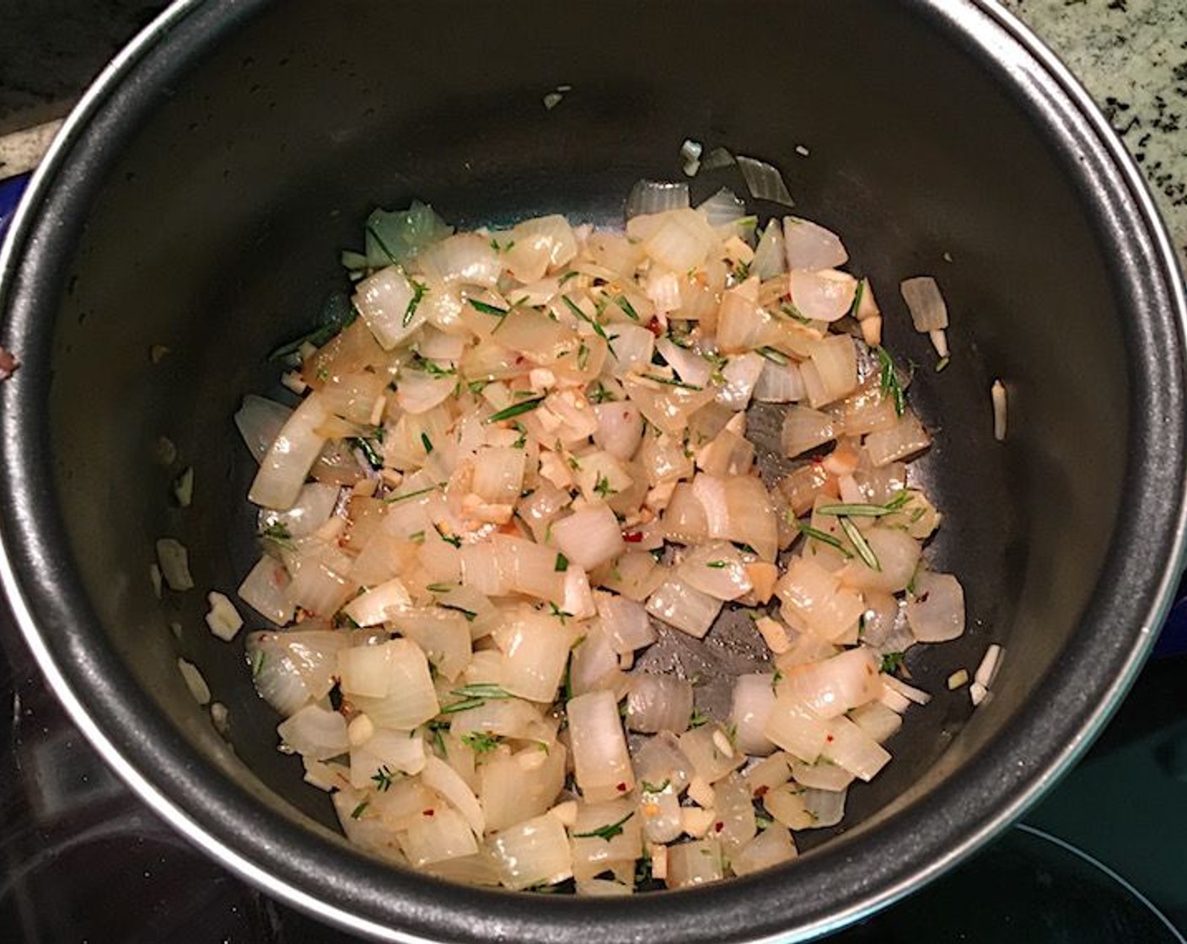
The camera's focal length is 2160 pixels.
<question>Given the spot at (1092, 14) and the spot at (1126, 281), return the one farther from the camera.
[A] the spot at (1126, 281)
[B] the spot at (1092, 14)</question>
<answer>[B] the spot at (1092, 14)</answer>
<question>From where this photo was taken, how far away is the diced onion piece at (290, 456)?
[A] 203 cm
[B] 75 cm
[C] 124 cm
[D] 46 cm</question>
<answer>[D] 46 cm</answer>
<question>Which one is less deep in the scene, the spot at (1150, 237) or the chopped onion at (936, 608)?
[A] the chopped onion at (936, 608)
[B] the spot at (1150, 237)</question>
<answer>[B] the spot at (1150, 237)</answer>
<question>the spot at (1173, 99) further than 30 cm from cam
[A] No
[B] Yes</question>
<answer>[B] Yes</answer>
